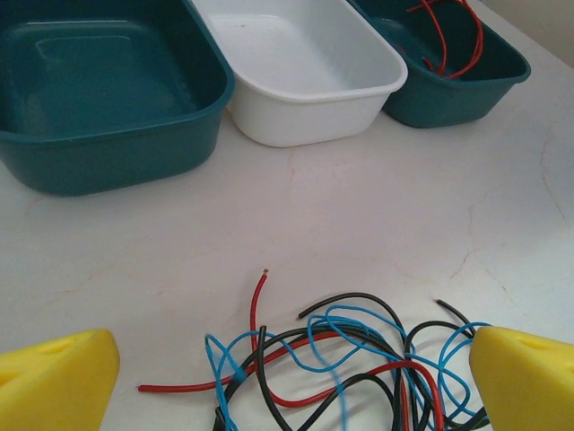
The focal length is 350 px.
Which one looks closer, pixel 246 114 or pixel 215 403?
pixel 215 403

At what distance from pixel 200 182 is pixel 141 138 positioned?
63 millimetres

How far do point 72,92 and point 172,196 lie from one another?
138mm

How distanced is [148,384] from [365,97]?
0.250 m

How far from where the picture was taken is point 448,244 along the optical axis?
0.284 meters

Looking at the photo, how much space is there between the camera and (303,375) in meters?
0.202

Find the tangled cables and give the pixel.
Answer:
(350, 359)

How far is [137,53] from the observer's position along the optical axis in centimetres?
34.6

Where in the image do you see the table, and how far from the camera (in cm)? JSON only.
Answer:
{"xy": [359, 224], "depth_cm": 27.7}

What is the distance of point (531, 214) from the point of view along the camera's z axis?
0.326 meters

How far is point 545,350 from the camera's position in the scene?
7.5cm

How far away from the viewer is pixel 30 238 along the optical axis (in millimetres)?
218

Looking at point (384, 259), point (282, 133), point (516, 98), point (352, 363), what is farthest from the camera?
point (516, 98)

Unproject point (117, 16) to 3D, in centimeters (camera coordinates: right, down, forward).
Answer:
(-17.4, -20.3, 35.8)

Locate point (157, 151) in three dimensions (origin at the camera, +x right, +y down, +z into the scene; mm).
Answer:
(-86, -42, 232)

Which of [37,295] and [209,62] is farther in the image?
[209,62]

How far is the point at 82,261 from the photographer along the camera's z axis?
216 mm

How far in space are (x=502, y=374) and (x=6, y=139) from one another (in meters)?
0.233

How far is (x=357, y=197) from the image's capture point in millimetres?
294
